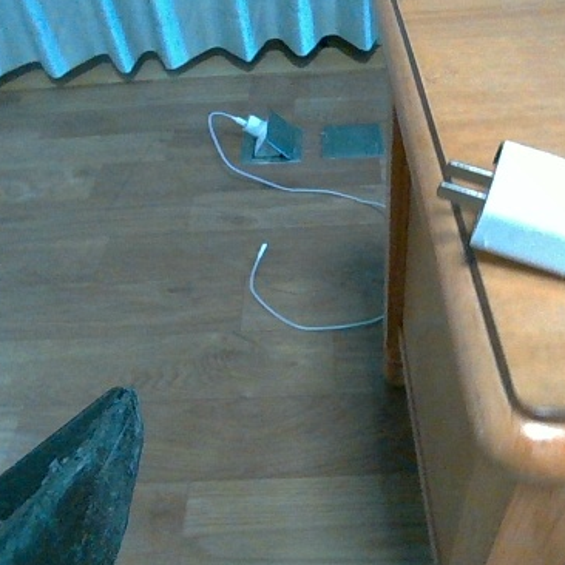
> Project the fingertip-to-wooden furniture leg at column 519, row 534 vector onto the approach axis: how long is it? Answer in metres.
0.077
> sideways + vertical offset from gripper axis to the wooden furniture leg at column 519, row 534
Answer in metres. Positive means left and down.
-0.066, 0.127
